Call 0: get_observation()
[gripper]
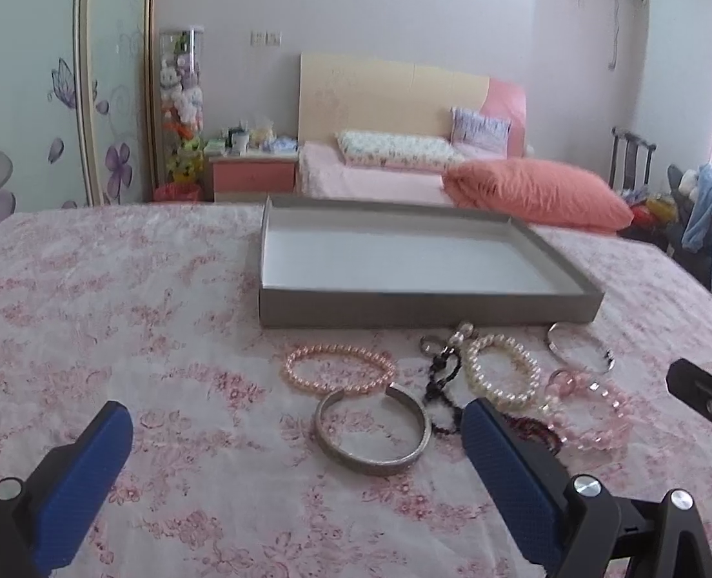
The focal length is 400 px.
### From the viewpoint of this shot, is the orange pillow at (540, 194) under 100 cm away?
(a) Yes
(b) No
b

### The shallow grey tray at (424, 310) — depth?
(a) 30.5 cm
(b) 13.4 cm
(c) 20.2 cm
a

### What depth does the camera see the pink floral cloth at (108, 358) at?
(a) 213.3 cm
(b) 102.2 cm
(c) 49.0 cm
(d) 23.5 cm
d

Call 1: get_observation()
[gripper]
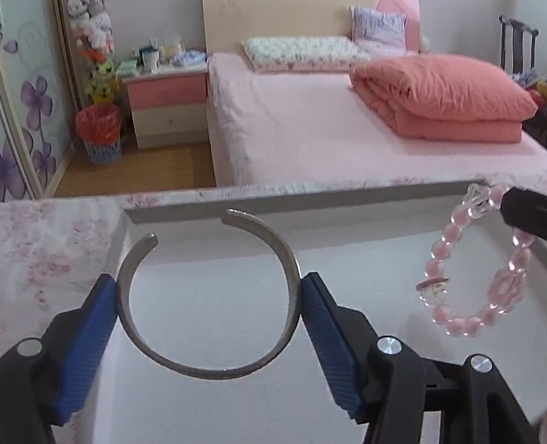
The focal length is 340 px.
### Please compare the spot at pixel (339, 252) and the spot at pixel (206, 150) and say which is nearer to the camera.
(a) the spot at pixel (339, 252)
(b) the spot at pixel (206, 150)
a

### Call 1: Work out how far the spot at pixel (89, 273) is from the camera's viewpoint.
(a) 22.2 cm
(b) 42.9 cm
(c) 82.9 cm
a

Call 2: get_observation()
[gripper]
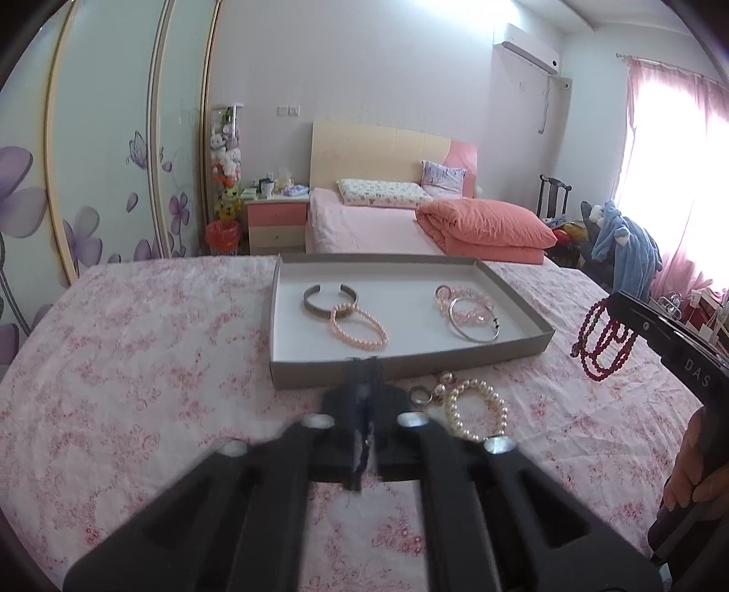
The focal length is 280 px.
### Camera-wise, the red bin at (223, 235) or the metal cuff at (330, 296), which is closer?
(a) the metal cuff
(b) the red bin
a

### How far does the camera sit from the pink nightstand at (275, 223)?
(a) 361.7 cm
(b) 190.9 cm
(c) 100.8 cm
b

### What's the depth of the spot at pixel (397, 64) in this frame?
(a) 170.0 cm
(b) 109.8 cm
a

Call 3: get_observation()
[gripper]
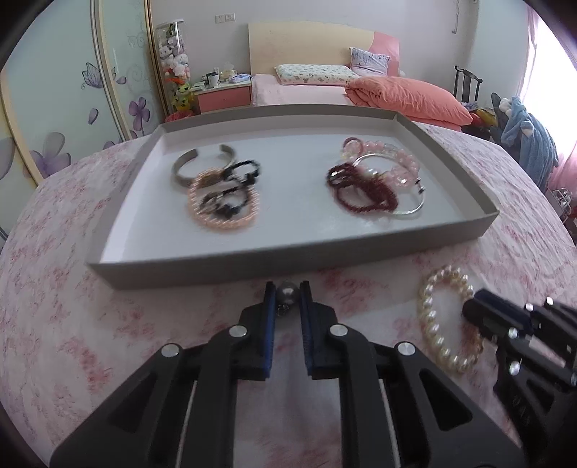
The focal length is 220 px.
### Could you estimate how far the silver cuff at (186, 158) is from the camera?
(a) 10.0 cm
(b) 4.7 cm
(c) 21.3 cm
c

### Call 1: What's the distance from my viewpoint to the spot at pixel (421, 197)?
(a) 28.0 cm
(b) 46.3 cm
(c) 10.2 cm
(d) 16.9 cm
a

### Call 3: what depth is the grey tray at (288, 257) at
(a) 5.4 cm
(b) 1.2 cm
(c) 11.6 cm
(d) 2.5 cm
c

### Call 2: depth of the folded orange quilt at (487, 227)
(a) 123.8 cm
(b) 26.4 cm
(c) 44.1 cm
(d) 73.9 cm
a

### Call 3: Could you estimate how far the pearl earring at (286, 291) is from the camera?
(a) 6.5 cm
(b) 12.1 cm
b

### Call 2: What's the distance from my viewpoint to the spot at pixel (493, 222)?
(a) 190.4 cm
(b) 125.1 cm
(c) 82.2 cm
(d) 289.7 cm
b

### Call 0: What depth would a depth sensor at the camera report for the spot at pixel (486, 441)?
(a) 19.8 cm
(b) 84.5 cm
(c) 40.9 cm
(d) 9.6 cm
d

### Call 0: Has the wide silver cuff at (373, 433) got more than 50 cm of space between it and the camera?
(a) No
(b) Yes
a

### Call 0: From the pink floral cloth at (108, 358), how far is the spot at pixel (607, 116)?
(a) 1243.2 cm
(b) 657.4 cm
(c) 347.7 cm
c

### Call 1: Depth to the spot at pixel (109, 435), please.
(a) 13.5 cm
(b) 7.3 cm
a

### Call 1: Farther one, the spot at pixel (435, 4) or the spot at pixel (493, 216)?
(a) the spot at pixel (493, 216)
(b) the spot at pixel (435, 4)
b

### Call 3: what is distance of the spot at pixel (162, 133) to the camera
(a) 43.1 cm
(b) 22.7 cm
b

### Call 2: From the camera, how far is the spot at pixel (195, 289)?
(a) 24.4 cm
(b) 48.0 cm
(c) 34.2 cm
c

